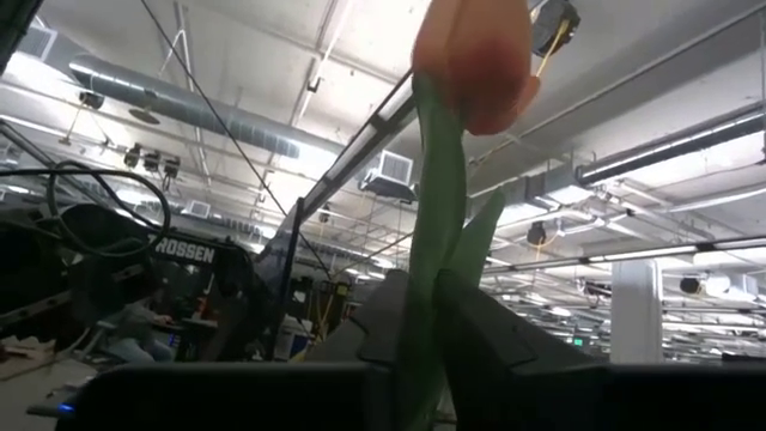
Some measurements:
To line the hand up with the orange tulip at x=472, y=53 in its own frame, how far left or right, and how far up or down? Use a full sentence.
The in-plane displacement from the gripper axis to the orange tulip at x=472, y=53 amounts to 0.015m right and 0.061m up.
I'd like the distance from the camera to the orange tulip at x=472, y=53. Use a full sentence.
The camera sees the orange tulip at x=472, y=53 at a depth of 0.113m.
